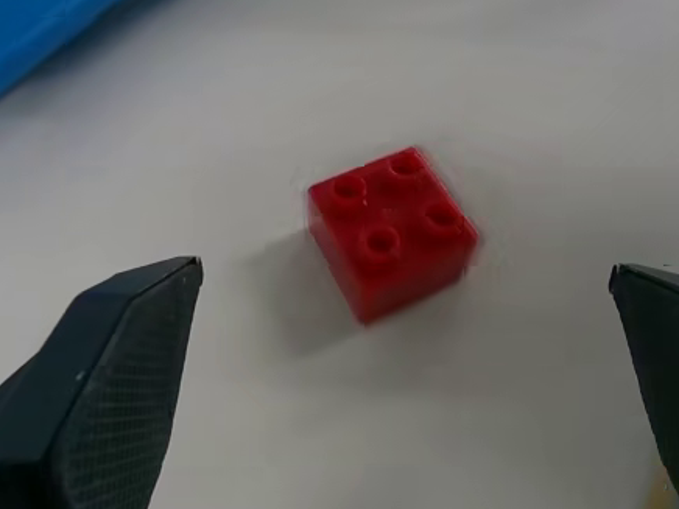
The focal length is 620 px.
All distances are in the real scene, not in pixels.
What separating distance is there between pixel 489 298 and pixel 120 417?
98 mm

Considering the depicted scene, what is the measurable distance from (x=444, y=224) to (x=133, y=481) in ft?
0.29

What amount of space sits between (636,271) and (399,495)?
0.209 feet

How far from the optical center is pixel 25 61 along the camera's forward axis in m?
0.17

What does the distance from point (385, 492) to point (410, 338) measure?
36 mm

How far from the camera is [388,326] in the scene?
5.75 inches

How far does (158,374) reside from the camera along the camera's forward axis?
0.268 ft

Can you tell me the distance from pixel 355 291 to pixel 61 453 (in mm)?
88

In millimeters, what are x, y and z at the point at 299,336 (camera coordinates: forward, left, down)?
(145, 9, 19)

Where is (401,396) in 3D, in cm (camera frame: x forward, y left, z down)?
(13.6, -1.4, 3.1)

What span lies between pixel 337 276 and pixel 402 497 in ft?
0.18

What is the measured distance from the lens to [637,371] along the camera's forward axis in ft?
0.32

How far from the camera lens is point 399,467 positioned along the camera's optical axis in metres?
0.13

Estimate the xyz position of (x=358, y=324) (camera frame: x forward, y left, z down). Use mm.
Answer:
(147, -5, 17)

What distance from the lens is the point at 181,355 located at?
3.62 inches

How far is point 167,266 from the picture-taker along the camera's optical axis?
9.5cm

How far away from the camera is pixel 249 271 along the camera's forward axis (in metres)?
0.16

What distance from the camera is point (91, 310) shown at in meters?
0.07
